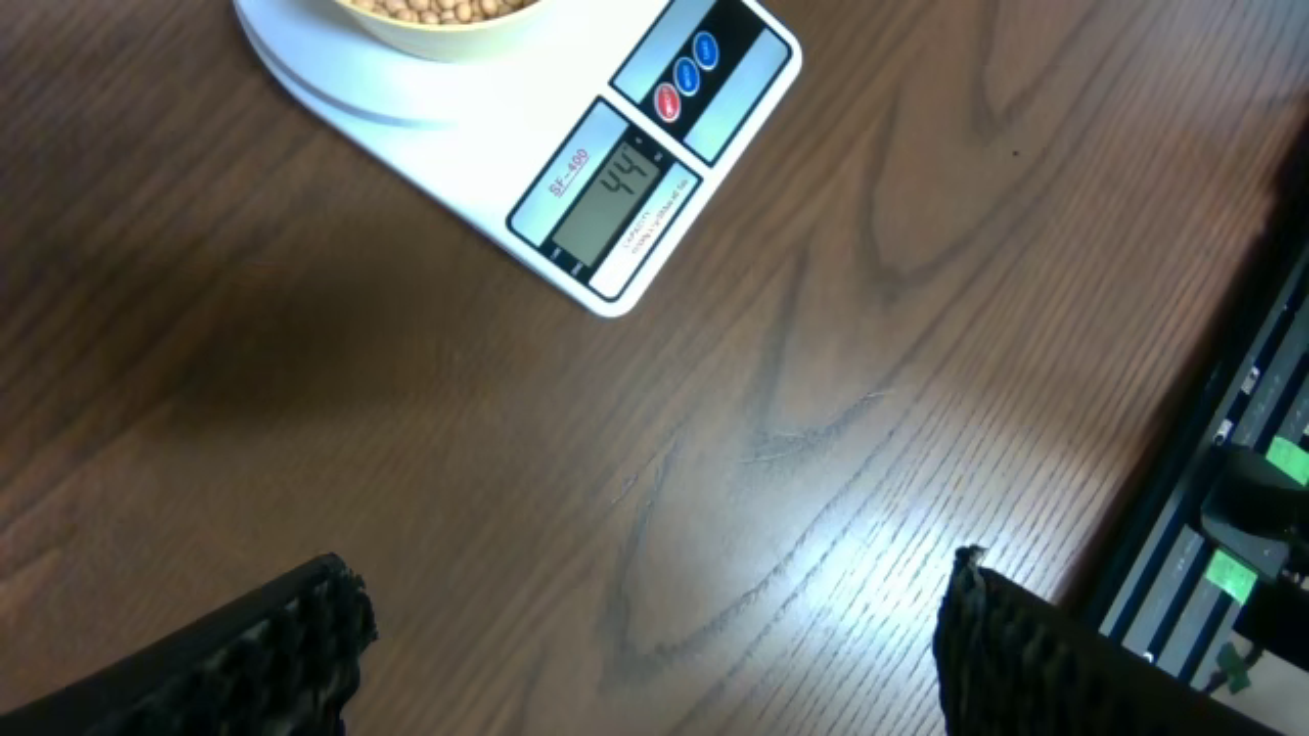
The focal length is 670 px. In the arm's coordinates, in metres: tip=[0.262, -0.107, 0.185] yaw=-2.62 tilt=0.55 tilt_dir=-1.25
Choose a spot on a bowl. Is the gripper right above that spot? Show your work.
Bowl: at (483, 39)
Spot straight below the gripper: (602, 482)
Offset right in the picture ≈ -0.046 m
Offset up in the picture ≈ 0.153 m
Picture right, in the arm's axes = (cos(yaw), sin(yaw)) = (cos(-2.62), sin(-2.62)) = (-0.867, -0.498)
Picture up, in the arm's axes = (-sin(yaw), cos(yaw)) = (0.498, -0.867)
Move = offset right × picture right + offset up × picture up = -0.046 × (-0.867, -0.498) + 0.153 × (0.498, -0.867) = (0.116, -0.110) m
Goal = tip + move = (0.262, -0.107) + (0.116, -0.110) = (0.378, -0.217) m
Length of the move = √(0.116² + (-0.110)²) = 0.160 m
Lined up (within 0.02 m)? 0.160 ≥ 0.02, so no
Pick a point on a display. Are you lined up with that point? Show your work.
Display: at (624, 176)
Spot straight below the gripper: (602, 482)
Offset right in the picture ≈ 0.005 m
Offset up in the picture ≈ 0.127 m
Picture right, in the arm's axes = (cos(yaw), sin(yaw)) = (cos(-2.62), sin(-2.62)) = (-0.867, -0.498)
Picture up, in the arm's axes = (-sin(yaw), cos(yaw)) = (0.498, -0.867)
Move = offset right × picture right + offset up × picture up = 0.005 × (-0.867, -0.498) + 0.127 × (0.498, -0.867) = (0.059, -0.113) m
Goal = tip + move = (0.262, -0.107) + (0.059, -0.113) = (0.321, -0.220) m
Length of the move = √(0.059² + (-0.113)²) = 0.127 m
Lined up (within 0.02 m)? 0.127 ≥ 0.02, so no
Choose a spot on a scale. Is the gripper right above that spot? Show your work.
Scale: at (575, 140)
Spot straight below the gripper: (602, 482)
Offset right in the picture ≈ -0.015 m
Offset up in the picture ≈ 0.140 m
Picture right, in the arm's axes = (cos(yaw), sin(yaw)) = (cos(-2.62), sin(-2.62)) = (-0.867, -0.498)
Picture up, in the arm's axes = (-sin(yaw), cos(yaw)) = (0.498, -0.867)
Move = offset right × picture right + offset up × picture up = -0.015 × (-0.867, -0.498) + 0.140 × (0.498, -0.867) = (0.083, -0.114) m
Goal = tip + move = (0.262, -0.107) + (0.083, -0.114) = (0.345, -0.221) m
Length of the move = √(0.083² + (-0.114)²) = 0.141 m
Lined up (within 0.02 m)? 0.141 ≥ 0.02, so no
